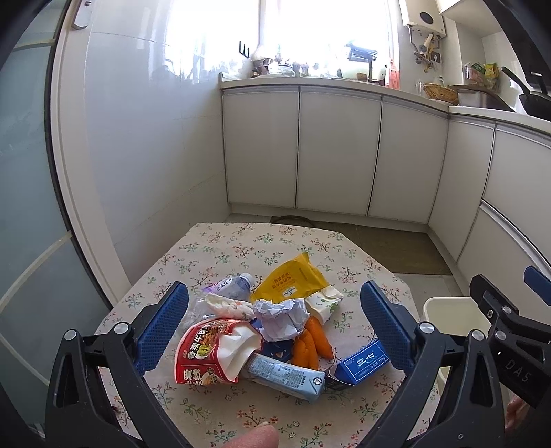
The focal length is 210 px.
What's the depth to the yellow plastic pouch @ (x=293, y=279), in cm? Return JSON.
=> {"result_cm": 36.0}
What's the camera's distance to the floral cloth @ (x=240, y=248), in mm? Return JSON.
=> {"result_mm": 524}
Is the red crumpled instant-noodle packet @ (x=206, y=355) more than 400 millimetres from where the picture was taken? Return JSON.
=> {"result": false}
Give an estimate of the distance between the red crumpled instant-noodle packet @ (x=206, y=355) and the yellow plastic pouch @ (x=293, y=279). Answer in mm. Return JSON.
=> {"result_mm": 199}
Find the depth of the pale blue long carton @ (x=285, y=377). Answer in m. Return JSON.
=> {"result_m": 0.208}
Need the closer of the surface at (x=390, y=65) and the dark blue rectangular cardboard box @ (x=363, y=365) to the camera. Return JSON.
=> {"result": "dark blue rectangular cardboard box @ (x=363, y=365)"}
